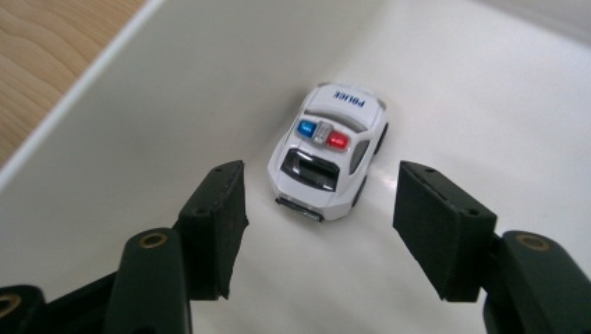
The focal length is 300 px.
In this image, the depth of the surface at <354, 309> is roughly 13 centimeters.
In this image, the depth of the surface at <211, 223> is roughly 7 centimeters.
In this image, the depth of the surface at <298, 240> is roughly 14 centimeters.
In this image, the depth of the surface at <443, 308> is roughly 13 centimeters.
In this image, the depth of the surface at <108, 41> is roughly 20 centimeters.
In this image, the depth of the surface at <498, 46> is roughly 15 centimeters.
